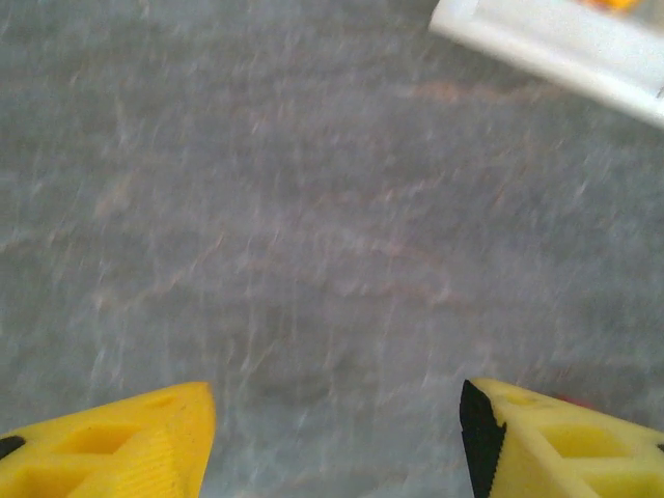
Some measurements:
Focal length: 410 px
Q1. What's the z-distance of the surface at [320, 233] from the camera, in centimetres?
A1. About 18.9 centimetres from the camera.

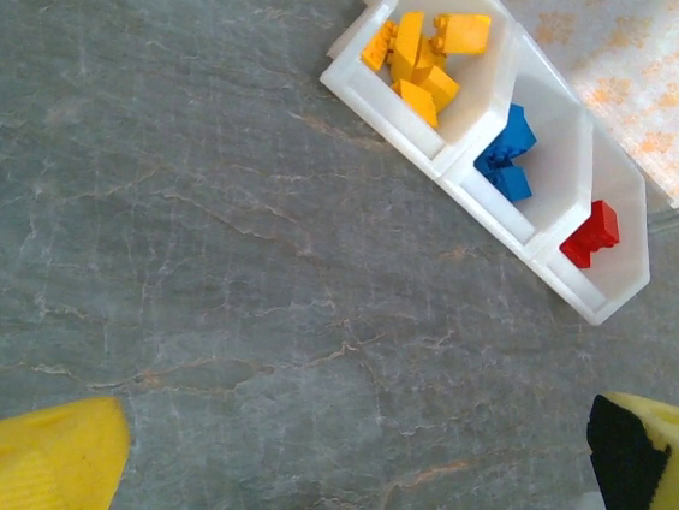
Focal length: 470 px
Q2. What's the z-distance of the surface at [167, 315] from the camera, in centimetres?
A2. About 25.0 centimetres from the camera.

